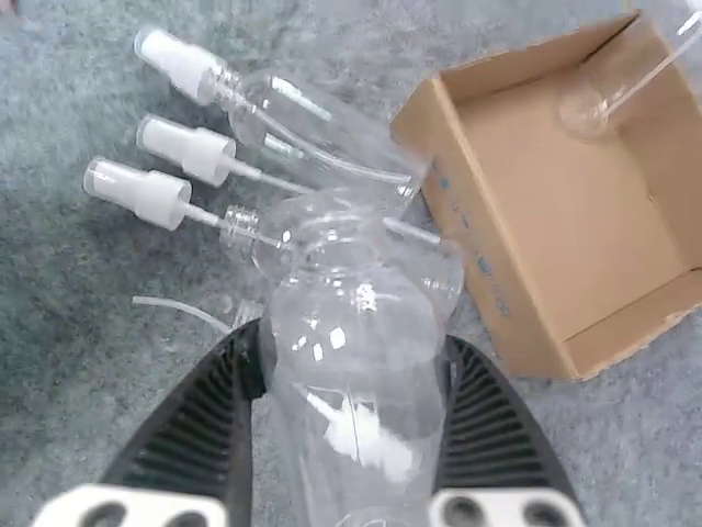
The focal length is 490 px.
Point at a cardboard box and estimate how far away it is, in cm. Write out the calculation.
Pixel: (499, 280)
Opposite edges: (514, 51), (650, 339)
Apparent size = sqrt((650 - 514)^2 + (339 - 51)^2) = 318 px
Actual size: about 16.6 cm
Distance from the camera = focal length * actual size / apparent size = 490 * 16.6 / 318 = 25.6 cm
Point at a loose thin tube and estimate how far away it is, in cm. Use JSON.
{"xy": [178, 305], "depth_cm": 23.7}
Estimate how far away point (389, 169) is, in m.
0.277
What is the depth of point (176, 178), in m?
0.249
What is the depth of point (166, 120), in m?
0.255
